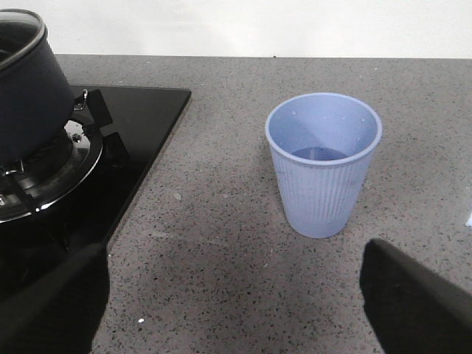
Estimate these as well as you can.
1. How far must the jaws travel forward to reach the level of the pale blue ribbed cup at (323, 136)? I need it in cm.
Around 19.2 centimetres.
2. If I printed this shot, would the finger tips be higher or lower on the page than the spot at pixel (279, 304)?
Higher.
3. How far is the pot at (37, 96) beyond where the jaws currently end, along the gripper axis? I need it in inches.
Around 9.2 inches.
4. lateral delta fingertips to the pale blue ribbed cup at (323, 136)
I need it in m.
0.073 metres to the right.
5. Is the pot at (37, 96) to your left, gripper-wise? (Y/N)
Y.
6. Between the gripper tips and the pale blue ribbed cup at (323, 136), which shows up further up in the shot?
The pale blue ribbed cup at (323, 136).
